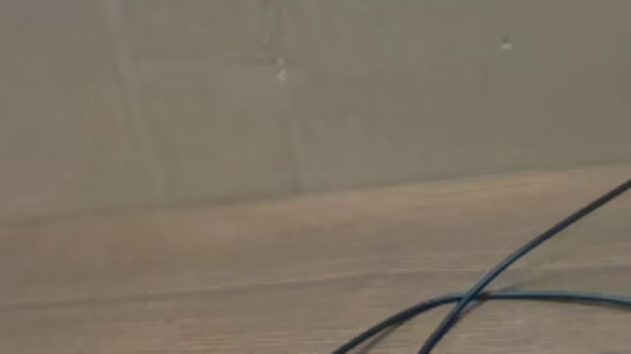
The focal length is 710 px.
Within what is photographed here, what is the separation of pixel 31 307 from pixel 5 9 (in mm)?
276

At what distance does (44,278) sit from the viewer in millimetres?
604

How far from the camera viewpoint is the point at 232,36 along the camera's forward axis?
0.625m

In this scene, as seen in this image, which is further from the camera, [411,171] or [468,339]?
[411,171]

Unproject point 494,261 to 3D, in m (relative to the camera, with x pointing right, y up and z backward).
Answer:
(0.126, -0.059, -0.489)

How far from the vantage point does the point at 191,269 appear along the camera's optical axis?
565 mm

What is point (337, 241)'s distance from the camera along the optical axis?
560 millimetres

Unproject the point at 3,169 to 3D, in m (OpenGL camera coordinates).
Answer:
(-0.310, 0.007, -0.723)

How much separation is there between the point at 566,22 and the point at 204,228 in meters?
0.350

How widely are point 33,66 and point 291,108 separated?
245 mm

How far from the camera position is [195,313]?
1.647 feet

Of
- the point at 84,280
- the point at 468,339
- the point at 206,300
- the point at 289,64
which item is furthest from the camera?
the point at 289,64

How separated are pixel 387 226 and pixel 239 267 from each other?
122mm

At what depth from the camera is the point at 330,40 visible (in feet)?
1.997

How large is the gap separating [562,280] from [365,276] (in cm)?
13.6

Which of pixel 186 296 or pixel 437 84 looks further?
pixel 437 84

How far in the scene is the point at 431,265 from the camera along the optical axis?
0.499m

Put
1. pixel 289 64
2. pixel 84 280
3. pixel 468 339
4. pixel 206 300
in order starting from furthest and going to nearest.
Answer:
pixel 289 64 > pixel 84 280 > pixel 206 300 > pixel 468 339

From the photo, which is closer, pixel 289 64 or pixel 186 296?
pixel 186 296

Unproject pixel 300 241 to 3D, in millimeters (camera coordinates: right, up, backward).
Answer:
(-11, -52, -573)

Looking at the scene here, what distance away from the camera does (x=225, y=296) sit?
51.7 centimetres

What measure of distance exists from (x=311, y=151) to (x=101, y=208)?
22.7 cm

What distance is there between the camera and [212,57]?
635 mm
